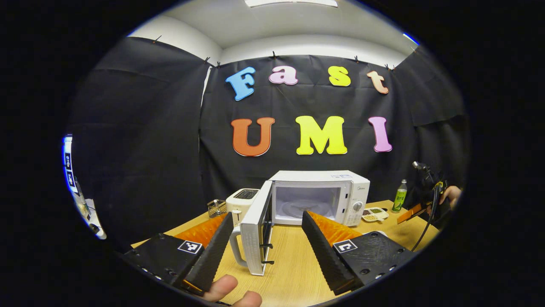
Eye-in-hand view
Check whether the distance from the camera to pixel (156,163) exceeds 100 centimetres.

no

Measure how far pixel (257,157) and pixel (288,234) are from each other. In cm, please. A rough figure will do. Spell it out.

fifty-eight centimetres

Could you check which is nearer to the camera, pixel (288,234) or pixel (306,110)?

pixel (288,234)

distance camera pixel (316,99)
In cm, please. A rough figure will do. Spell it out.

eighty-five centimetres

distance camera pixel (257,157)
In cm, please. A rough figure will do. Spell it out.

ninety centimetres

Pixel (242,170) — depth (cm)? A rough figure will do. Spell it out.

ninety-one centimetres

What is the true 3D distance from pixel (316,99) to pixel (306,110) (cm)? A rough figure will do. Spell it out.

twelve centimetres

